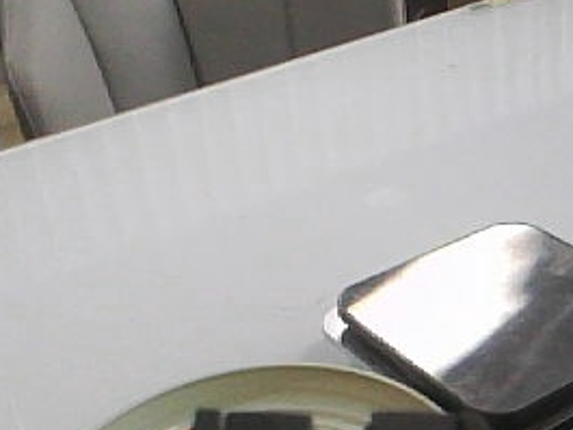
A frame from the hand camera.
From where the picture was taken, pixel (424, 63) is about 982 millimeters away.
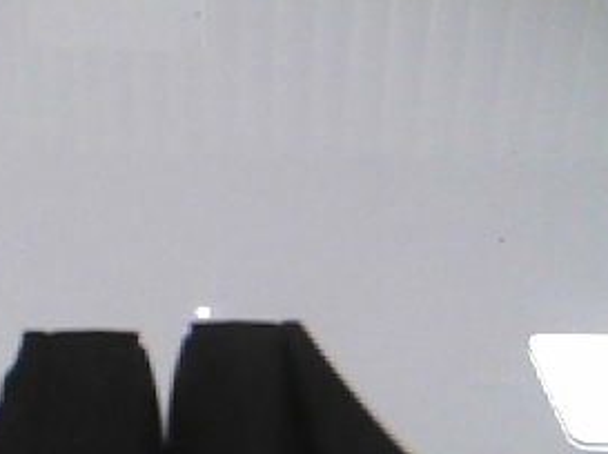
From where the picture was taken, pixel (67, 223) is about 494 millimeters away.
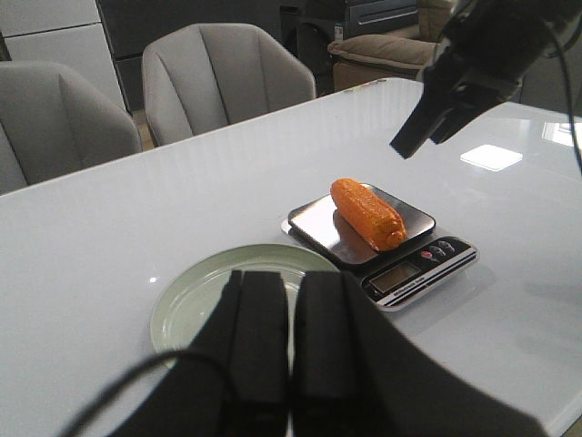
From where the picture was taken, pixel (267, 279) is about 107 millimeters away.
